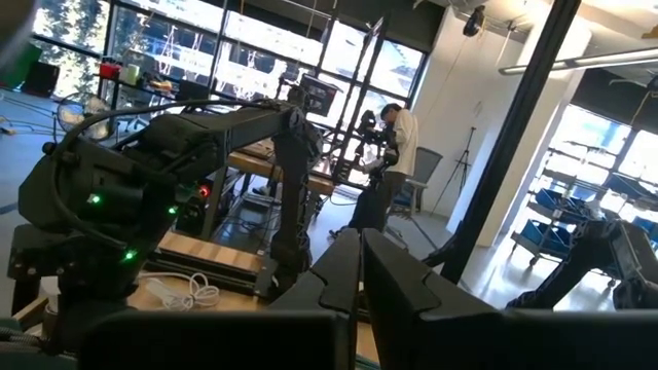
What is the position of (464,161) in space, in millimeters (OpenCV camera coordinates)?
(1758, -348, 4396)

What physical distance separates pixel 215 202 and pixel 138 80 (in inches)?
105.29

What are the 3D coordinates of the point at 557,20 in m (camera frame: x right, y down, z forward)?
(0.425, -0.316, 0.618)

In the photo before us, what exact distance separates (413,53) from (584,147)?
99.22 inches

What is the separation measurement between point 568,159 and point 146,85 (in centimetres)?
527.8

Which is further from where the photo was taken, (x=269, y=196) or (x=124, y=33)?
(x=124, y=33)

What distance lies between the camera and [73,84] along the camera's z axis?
395.8 centimetres

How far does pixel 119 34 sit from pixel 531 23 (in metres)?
4.895

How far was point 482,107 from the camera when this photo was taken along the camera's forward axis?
13.881 ft

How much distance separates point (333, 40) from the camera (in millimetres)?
4081

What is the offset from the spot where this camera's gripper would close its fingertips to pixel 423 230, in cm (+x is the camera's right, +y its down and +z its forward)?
(114.0, 51.4, 406.3)

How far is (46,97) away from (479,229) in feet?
16.675

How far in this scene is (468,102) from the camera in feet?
13.870

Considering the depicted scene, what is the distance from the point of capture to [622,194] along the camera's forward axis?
4112mm

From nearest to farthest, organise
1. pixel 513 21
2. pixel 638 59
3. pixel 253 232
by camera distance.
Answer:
pixel 253 232 → pixel 638 59 → pixel 513 21

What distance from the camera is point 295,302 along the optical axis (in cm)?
6.2

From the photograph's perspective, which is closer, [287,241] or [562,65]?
[287,241]

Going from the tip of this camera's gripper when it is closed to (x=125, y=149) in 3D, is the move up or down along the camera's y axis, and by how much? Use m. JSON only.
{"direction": "up", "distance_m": 0.057}

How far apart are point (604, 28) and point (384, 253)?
441.3cm

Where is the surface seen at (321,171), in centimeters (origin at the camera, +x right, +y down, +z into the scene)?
(-6.4, -10.9, 213.0)

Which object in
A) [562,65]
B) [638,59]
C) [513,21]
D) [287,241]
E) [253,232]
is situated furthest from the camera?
[513,21]

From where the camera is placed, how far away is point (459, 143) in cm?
435.5

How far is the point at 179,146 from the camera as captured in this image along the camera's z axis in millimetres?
332

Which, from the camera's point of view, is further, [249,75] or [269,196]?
[249,75]

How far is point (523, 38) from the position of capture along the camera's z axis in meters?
4.084

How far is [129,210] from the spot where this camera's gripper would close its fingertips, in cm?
28.0

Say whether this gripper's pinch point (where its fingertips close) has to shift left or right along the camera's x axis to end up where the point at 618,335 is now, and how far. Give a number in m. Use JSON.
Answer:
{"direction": "right", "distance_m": 0.020}
